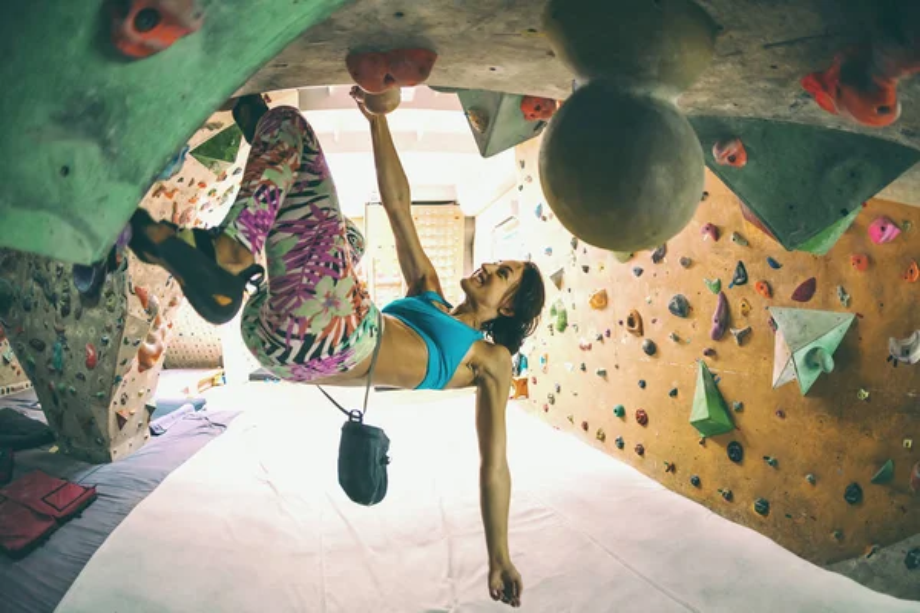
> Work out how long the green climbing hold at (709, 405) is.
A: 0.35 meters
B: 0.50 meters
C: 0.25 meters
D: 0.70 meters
A
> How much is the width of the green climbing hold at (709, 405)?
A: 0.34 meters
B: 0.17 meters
B
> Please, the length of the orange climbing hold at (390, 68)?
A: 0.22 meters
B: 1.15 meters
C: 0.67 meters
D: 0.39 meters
A
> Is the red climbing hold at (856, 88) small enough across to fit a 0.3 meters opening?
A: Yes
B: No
A
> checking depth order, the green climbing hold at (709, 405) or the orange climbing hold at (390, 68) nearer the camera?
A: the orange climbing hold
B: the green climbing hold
A
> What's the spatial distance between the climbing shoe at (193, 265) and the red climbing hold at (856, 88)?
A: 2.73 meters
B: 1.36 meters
B
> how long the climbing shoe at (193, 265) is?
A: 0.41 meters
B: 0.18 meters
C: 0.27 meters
C
